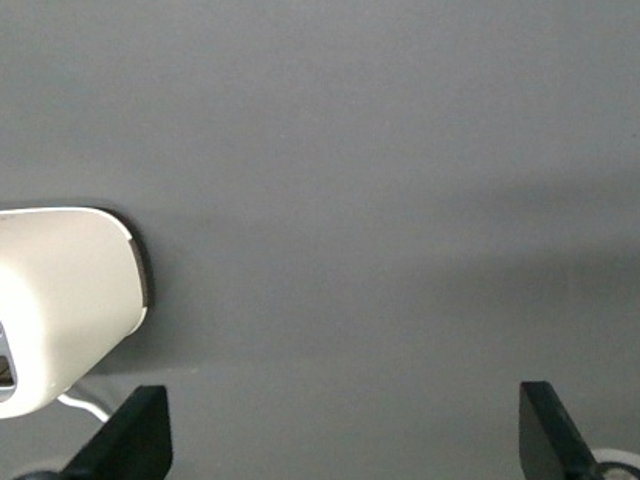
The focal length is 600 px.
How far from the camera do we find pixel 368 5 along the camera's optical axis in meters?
0.492

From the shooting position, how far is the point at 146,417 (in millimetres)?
146

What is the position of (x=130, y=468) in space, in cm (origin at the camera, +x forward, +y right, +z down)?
(13.8, -4.0, 4.9)

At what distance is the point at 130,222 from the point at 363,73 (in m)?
0.267

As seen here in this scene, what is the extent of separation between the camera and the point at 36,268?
1.548 ft

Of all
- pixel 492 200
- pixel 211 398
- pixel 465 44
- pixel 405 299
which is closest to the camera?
pixel 465 44

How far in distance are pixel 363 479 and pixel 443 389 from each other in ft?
0.453

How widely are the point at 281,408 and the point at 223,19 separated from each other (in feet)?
1.261

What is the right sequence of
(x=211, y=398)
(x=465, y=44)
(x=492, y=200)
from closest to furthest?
(x=465, y=44)
(x=492, y=200)
(x=211, y=398)

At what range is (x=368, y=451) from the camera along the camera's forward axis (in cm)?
63.4

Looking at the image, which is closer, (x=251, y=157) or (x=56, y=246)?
(x=56, y=246)

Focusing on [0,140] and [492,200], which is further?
[0,140]

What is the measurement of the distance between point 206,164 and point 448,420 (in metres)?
0.344

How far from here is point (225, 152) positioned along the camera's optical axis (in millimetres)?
558

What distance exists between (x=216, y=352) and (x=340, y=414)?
0.140 m

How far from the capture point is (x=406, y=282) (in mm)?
566

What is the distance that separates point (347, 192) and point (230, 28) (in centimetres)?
17.7

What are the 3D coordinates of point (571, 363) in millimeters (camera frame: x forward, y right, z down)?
(561, 240, 118)

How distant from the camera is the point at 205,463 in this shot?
0.677 m

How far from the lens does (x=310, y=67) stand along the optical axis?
51.8 cm

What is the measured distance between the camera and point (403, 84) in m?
0.507

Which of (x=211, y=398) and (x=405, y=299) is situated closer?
(x=405, y=299)

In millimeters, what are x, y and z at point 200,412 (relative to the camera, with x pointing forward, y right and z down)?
(657, -122, 179)
